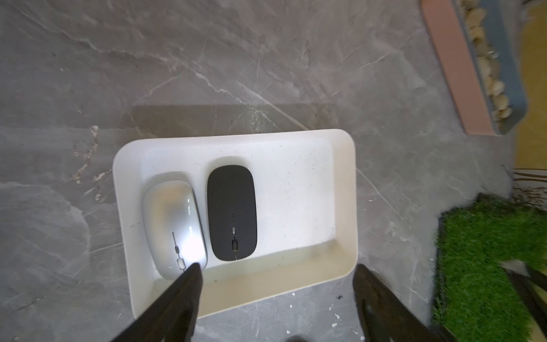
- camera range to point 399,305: 69 mm.
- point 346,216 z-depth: 277 mm.
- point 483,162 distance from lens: 367 mm.
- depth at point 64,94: 191 mm.
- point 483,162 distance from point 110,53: 605 mm.
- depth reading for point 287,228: 271 mm.
